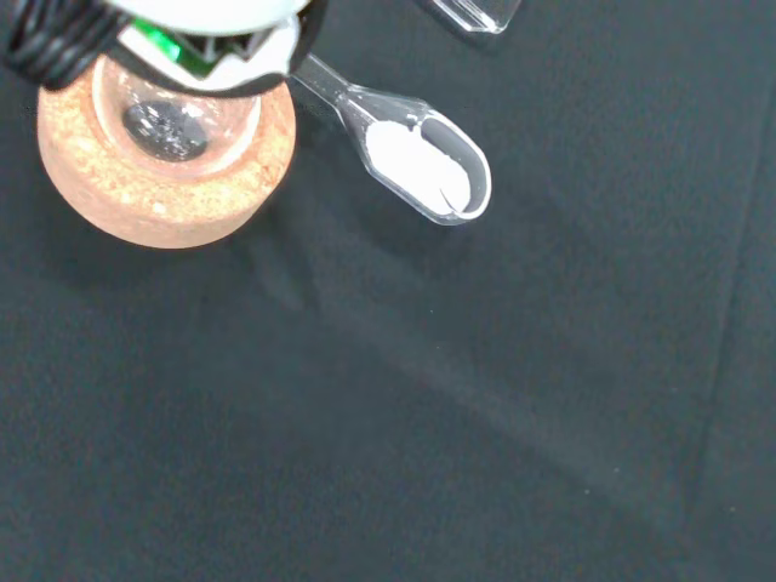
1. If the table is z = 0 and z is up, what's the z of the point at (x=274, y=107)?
3.0 centimetres
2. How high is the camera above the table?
24.7 centimetres
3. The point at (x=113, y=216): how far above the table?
1.6 centimetres
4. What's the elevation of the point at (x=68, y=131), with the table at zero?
2.9 centimetres
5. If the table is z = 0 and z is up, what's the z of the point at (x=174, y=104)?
3.9 centimetres
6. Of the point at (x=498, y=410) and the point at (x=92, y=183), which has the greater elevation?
the point at (x=92, y=183)
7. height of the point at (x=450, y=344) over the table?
0.0 centimetres
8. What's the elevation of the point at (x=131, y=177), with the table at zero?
2.8 centimetres
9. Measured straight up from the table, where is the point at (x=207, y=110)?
4.0 centimetres
